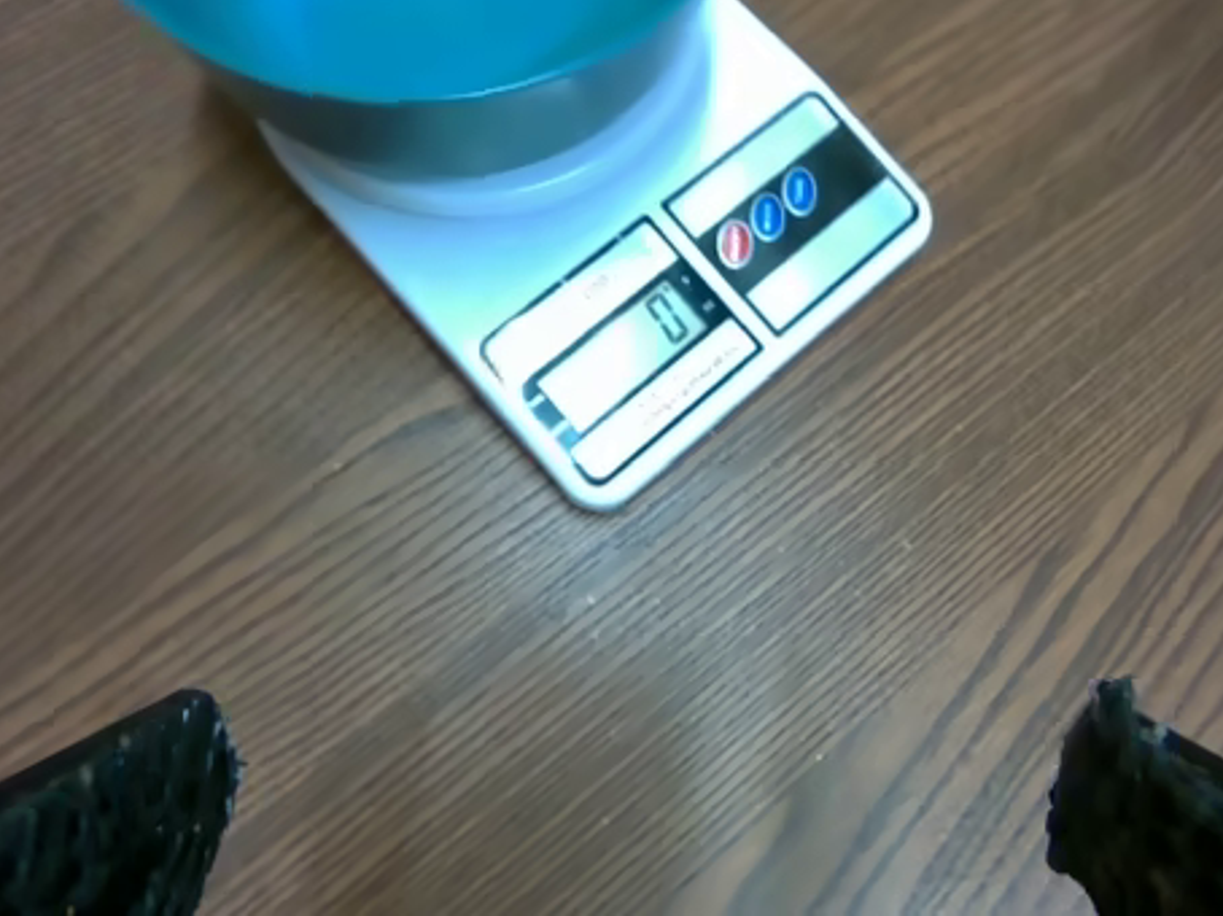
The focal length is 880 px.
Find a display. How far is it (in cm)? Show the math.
Position in the image: (653, 327)
Edge pixels: (559, 408), (685, 302)
Size in the image = sqrt((685 - 559)^2 + (408 - 302)^2) = 165 px
Physical size ≈ 5.0 cm
Distance from the camera = focal length * physical size / size in the image = 880 * 5.0 / 165 = 26.7 cm
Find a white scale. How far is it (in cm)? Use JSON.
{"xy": [623, 273], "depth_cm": 26.6}
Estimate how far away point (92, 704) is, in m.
0.243
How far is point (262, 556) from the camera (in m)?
0.257
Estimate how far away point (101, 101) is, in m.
0.295
